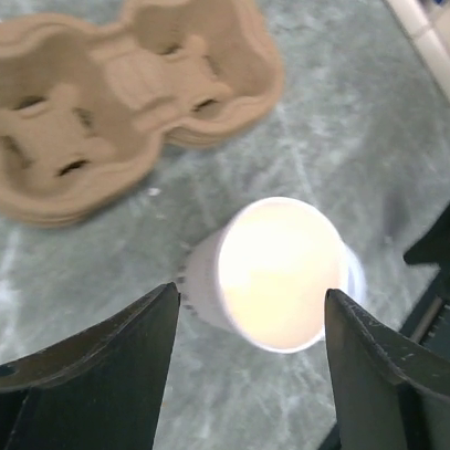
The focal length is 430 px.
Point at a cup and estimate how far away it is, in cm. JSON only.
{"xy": [280, 284], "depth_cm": 26.0}
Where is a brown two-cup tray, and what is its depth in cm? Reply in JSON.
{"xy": [55, 107], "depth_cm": 27.1}
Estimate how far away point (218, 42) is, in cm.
32.5
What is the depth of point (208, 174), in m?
0.353
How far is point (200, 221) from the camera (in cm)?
34.5
